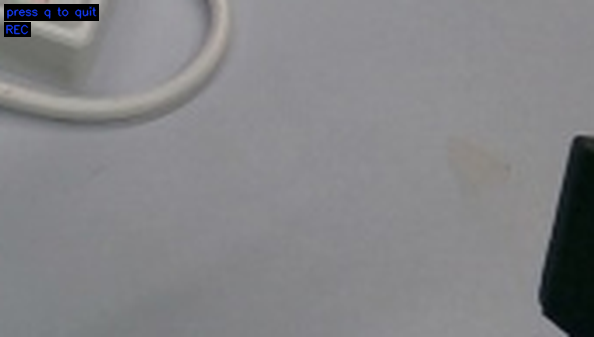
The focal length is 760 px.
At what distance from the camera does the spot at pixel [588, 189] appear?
3.7 inches
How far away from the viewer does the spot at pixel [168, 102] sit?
9.4 inches
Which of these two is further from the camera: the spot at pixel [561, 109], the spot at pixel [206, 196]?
the spot at pixel [561, 109]
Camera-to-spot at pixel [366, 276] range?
9.3 inches
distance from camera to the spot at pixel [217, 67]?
10.0 inches
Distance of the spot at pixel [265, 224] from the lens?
9.2 inches
